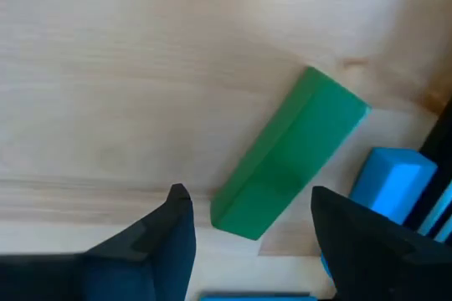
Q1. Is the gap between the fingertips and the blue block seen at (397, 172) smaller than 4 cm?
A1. No.

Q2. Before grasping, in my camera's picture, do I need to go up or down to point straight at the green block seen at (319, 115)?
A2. up

